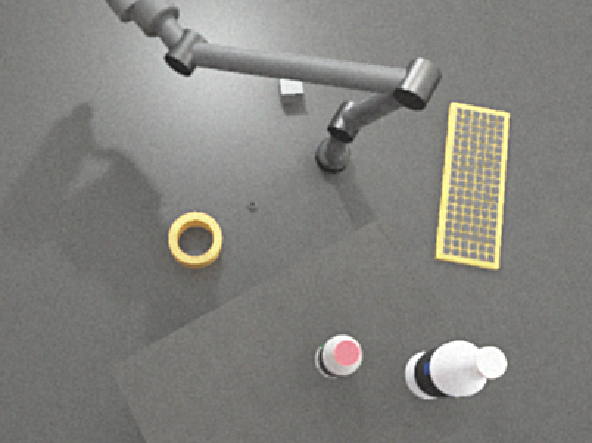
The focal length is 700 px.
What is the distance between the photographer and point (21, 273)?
138.4 centimetres

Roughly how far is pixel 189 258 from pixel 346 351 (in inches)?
23.86

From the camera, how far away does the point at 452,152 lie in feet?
5.024

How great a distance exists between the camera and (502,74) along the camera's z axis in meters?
1.616

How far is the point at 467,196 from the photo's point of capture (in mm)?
1507

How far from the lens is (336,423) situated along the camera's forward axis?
92.3cm

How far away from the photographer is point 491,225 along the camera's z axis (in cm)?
149.5

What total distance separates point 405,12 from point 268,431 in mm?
1087

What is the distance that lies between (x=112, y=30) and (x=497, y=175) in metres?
0.903

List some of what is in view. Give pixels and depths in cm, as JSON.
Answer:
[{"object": "keyboard", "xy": [473, 187], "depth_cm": 151.4}, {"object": "bottle", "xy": [339, 356], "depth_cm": 83.8}]

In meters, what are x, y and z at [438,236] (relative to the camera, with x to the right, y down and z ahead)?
(0.298, 0.030, 1.488)

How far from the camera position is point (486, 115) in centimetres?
156.4

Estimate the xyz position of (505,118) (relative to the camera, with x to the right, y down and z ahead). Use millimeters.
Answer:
(467, -230, 1570)

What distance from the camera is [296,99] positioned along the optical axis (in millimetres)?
1531
